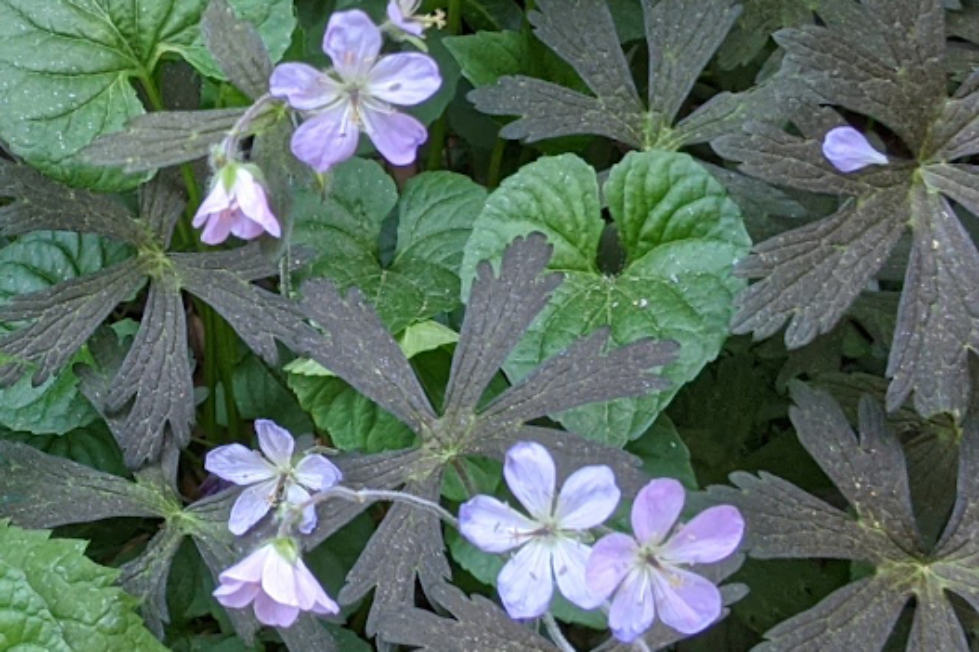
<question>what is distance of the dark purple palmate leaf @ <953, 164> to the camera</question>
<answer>50.0 centimeters</answer>
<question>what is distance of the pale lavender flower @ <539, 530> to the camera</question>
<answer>44.5 centimeters</answer>
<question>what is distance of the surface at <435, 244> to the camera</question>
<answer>54.5 centimeters</answer>
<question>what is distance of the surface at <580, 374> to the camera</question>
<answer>47.5 centimeters</answer>
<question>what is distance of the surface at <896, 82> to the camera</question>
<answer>49.8 centimeters</answer>
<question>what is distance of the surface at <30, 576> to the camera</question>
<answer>50.1 centimeters</answer>
